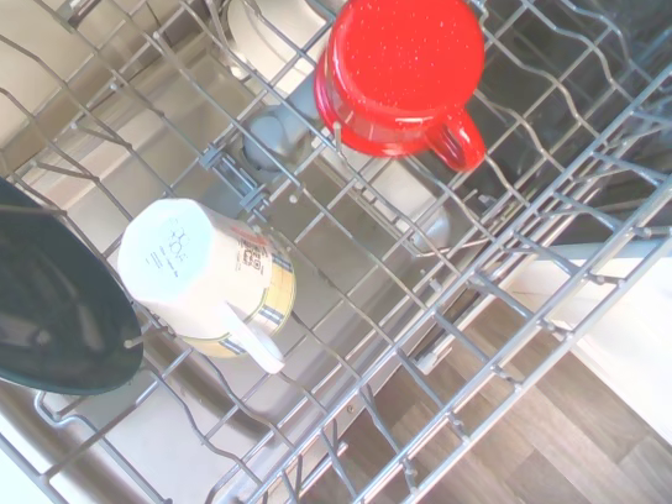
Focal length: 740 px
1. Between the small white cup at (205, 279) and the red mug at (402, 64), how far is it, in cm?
approximately 14.8 cm
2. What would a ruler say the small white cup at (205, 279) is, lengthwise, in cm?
approximately 10.5 cm
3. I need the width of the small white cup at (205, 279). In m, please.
approximately 0.073 m
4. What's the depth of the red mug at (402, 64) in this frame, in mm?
approximately 375 mm
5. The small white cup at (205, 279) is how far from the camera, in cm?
approximately 37.6 cm
